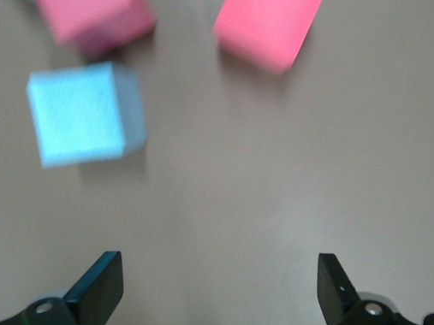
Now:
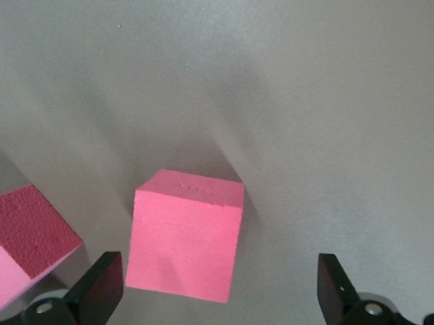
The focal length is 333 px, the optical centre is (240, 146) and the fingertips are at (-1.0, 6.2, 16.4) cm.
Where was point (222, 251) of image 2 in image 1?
[302, 19]
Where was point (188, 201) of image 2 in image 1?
out of view
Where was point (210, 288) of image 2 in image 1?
[282, 47]
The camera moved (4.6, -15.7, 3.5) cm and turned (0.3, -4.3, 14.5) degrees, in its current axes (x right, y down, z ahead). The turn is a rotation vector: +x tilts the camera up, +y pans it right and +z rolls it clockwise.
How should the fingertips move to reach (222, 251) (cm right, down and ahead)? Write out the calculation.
In image 1: (302, 19)
Lens distortion: small
Without the rotation = (302, 19) rotated by (-0.3, 4.3, -14.5) degrees = (294, 5)
Parallax in y = 5 - 251 = -246 px
Pixels from centre = 5 - 146 = -141 px
Depth = (focal length · move down - pixels from centre · move ahead) / parallax = (333 · (-15.7) - (-141) · 3.5) / (-246) = (-5228.1 - (-493.5)) / (-246) = -4734.6 / (-246) = 19.2 cm
Right of the camera = (x - centre x) · depth / focal length = (222 - 240) · 19.2 / 333 = -1.0 cm
Down from the camera = (y - centre y) · depth / focal length = (251 - 146) · 19.2 / 333 = 6.1 cm
Offset = (right, down, depth) - fingertips = (-1.0, 6.1, 19.2) - (-1.0, 6.2, 16.4) = (0.0, -0.1, 2.8) cm
If I closed now, would that point be between the fingertips? no
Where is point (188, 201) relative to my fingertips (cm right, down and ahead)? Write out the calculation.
In image 1: out of view, so can't triangulate
Depth by eye ≈ 18.7 cm
Right of the camera = (x - centre x) · depth / focal length = (188 - 240) · 18.7 / 333 = -2.9 cm
Down from the camera = (y - centre y) · depth / focal length = (201 - 146) · 18.7 / 333 = 3.1 cm
Offset = (right, down, depth) - fingertips = (-2.9, 3.1, 18.7) - (-1.0, 6.2, 16.4) = (-1.9, -3.1, 2.3) cm
If I closed now, would that point be between the fingertips? no
